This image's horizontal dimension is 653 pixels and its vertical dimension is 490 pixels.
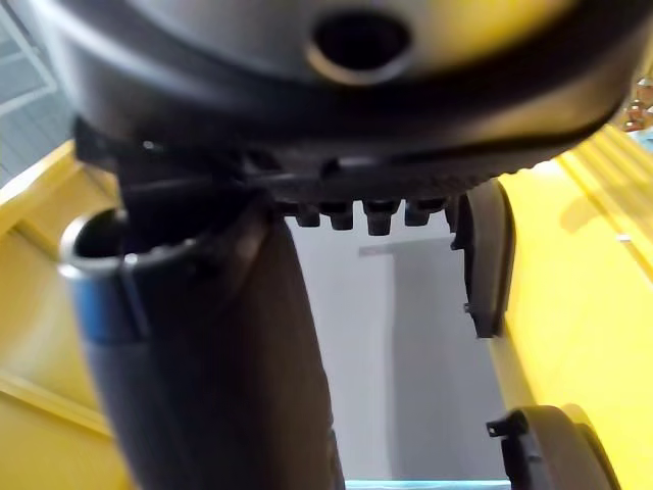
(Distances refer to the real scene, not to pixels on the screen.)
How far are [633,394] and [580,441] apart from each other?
2.0 cm

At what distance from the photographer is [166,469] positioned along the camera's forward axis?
4.8 cm

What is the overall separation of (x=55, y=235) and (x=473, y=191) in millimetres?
151

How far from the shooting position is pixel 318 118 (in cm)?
4.2

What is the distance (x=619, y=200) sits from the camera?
0.236 feet

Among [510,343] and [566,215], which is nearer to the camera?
[566,215]

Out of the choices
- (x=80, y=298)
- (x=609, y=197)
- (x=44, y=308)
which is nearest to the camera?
(x=80, y=298)

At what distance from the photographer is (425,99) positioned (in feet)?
0.136

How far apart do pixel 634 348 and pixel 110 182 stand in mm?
177

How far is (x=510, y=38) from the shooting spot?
3.9cm

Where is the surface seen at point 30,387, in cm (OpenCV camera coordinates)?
(-9.4, 4.2, 9.4)

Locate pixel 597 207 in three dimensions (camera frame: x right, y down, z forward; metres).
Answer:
(0.066, -0.011, 0.076)

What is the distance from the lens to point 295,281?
6.0cm

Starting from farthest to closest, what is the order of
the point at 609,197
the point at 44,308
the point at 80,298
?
the point at 44,308 → the point at 609,197 → the point at 80,298

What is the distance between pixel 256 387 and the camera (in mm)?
51

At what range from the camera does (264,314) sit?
0.051 m

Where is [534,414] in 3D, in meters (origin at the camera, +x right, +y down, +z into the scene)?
(0.058, 0.048, 0.089)

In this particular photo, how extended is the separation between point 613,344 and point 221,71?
0.106 metres

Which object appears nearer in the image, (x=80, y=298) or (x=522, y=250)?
(x=80, y=298)

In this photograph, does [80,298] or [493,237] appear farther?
[493,237]

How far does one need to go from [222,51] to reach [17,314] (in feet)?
0.352

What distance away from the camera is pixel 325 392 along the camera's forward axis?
69mm
